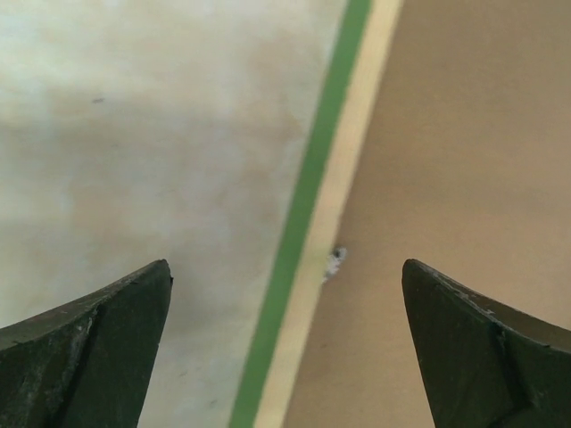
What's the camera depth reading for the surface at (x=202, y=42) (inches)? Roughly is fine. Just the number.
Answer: 6
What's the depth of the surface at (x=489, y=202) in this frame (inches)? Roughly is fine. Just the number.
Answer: 10
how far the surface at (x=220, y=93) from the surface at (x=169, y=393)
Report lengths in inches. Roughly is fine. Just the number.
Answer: 5
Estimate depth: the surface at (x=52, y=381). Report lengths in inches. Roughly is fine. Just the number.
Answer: 3
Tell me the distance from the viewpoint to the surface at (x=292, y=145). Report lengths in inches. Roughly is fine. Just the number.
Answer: 7
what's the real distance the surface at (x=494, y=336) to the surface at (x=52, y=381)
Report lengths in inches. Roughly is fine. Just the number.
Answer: 4
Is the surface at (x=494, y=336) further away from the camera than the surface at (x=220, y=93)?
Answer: No.
